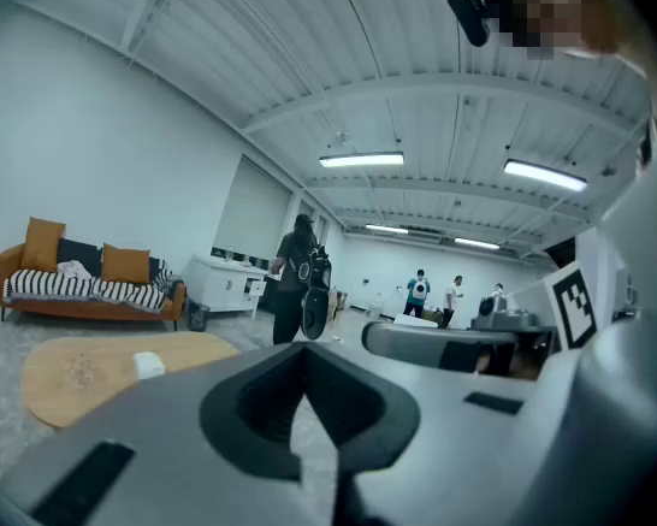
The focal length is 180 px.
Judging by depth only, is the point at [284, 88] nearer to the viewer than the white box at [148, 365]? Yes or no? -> no
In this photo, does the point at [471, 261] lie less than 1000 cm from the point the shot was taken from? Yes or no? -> yes
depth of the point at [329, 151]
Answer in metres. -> roughly 2.639 m
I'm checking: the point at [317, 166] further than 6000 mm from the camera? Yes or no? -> no
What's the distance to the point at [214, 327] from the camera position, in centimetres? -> roughly 190.7 cm
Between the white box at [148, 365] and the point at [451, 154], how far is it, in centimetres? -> roughly 334.9 cm
